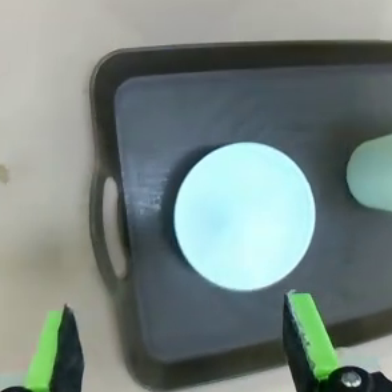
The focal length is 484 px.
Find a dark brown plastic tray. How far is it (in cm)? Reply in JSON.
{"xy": [151, 108], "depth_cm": 41.0}
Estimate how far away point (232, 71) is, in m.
0.431
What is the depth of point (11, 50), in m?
0.382
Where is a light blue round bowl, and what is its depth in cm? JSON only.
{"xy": [244, 215], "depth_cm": 37.5}
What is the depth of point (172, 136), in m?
0.413
